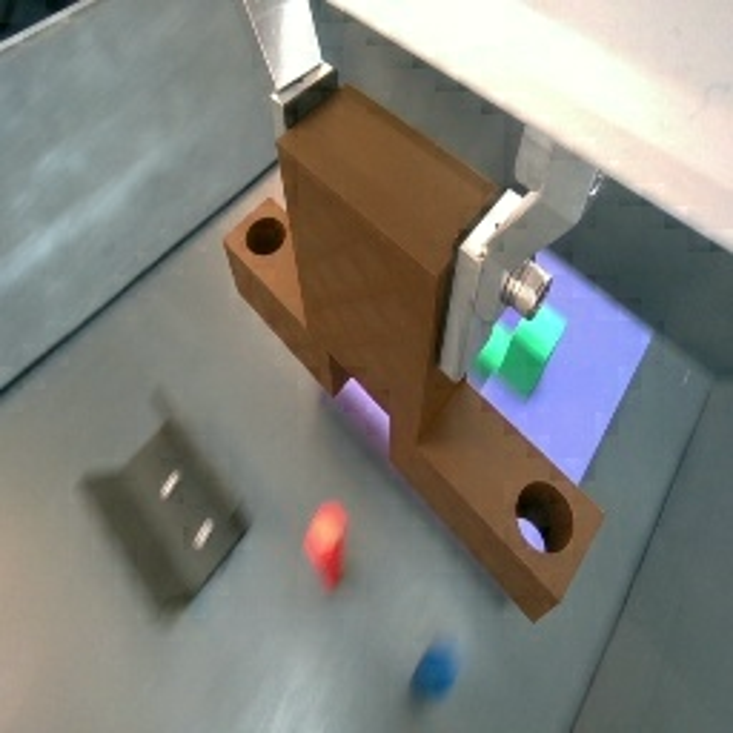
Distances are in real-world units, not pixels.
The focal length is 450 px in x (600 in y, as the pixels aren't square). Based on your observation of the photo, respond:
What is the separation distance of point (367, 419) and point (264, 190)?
29.8 cm

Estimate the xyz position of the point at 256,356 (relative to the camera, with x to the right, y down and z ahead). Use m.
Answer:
(-0.109, -0.008, 0.477)

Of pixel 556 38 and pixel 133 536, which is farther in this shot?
pixel 133 536

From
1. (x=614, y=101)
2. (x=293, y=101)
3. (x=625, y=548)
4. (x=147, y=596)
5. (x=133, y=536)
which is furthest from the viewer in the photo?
(x=625, y=548)

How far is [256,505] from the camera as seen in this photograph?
0.411 m

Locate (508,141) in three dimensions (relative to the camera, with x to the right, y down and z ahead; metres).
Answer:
(0.177, -0.199, 0.524)

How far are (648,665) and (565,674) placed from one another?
0.059 metres

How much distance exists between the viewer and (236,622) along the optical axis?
1.214ft

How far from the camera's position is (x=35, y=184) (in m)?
0.460

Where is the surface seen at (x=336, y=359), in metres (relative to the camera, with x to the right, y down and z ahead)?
(-0.009, -0.002, 0.181)

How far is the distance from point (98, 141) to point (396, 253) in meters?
0.504

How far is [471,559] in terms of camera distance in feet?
1.286

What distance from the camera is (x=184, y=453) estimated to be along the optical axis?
0.422 m

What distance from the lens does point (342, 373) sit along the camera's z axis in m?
0.212

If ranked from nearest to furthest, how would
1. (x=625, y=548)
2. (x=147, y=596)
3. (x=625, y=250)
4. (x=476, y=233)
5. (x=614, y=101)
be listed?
1. (x=614, y=101)
2. (x=476, y=233)
3. (x=147, y=596)
4. (x=625, y=548)
5. (x=625, y=250)

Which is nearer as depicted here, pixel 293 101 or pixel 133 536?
pixel 293 101

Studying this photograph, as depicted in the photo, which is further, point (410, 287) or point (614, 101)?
point (410, 287)

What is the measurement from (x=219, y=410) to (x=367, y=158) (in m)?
0.361

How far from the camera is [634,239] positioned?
47.4 centimetres

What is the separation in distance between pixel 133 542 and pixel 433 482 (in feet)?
0.979

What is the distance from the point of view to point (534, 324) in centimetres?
36.4

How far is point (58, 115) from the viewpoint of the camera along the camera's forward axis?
46.8 centimetres

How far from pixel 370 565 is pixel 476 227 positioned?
1.052 ft
